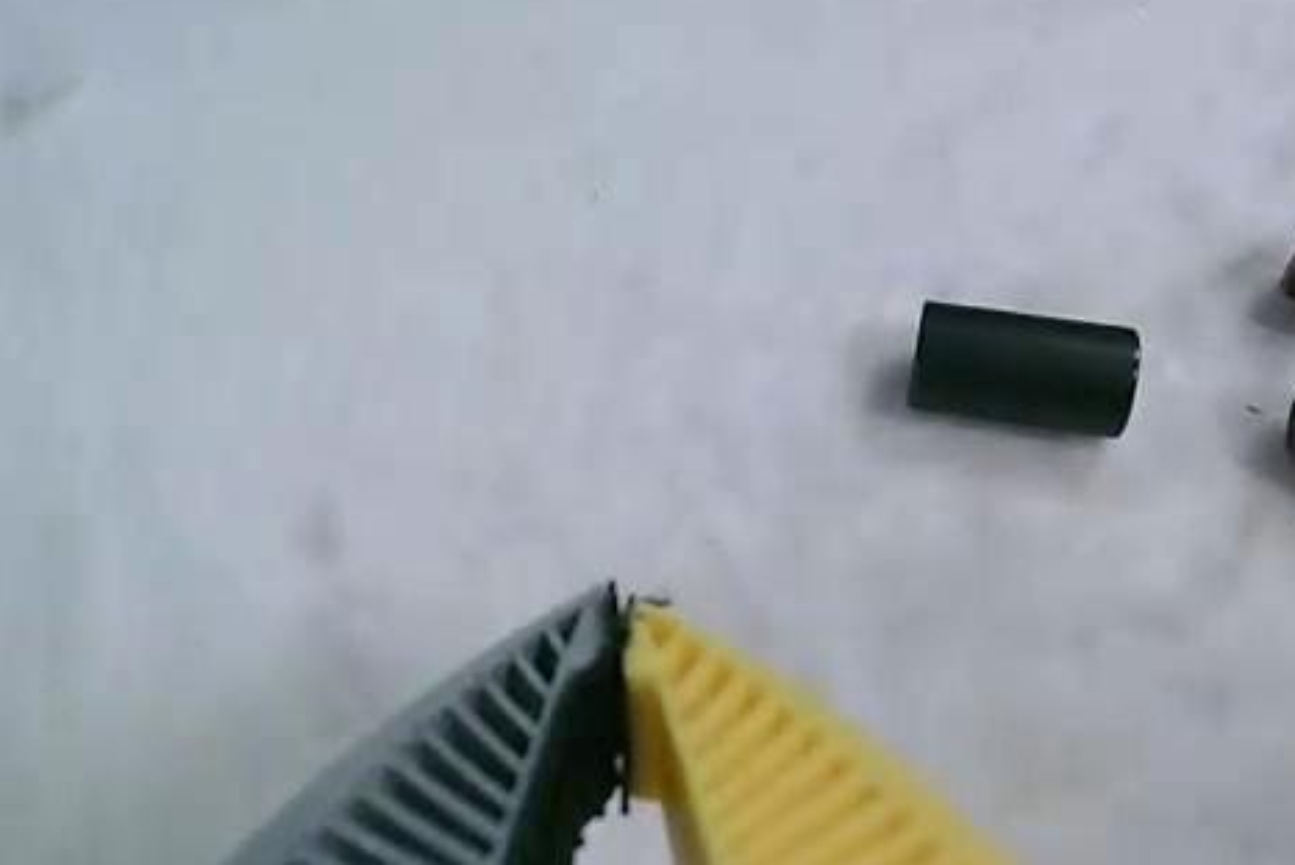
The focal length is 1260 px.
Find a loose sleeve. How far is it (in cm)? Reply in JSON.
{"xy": [1024, 368], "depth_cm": 18.5}
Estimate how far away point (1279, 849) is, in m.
0.16
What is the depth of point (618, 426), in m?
0.20
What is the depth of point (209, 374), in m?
0.20
